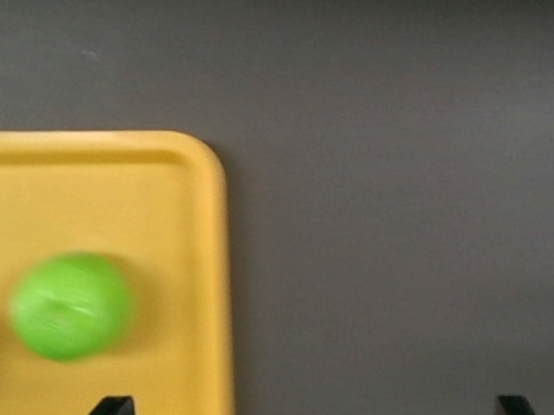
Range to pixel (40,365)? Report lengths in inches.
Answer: 19.3in
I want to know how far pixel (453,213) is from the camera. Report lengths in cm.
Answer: 48.8cm
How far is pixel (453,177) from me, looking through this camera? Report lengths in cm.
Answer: 48.6cm
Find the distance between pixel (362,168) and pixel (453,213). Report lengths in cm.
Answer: 8.5cm
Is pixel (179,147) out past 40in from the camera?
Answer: no
